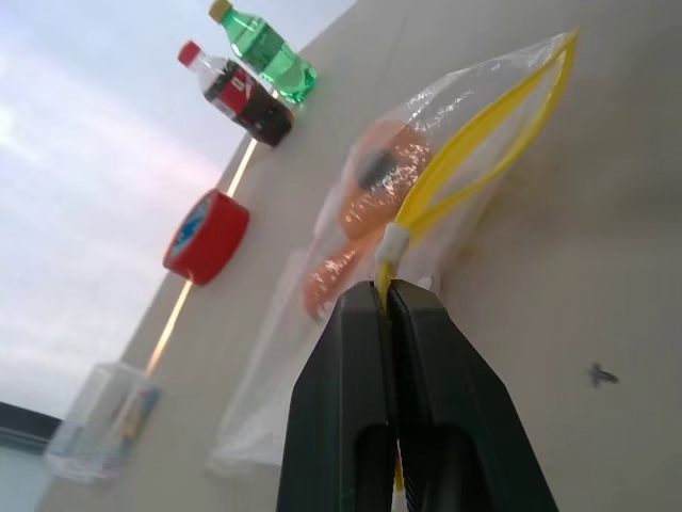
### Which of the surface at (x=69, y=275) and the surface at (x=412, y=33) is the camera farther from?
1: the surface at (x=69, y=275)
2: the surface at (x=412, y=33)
1

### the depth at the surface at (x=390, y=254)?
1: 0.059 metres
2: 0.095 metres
2

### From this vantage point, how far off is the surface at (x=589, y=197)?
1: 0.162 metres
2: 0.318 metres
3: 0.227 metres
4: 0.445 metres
1

